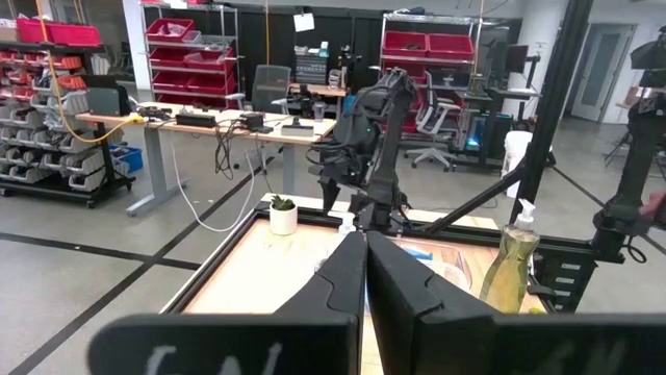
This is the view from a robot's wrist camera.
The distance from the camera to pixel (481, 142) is 405.0 centimetres.
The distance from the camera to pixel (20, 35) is 240.3 centimetres.
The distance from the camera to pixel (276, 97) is 350.4 centimetres.
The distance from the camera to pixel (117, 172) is 296.3 centimetres.
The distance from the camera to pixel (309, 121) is 250.5 centimetres.
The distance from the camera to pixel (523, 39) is 397.7 centimetres.
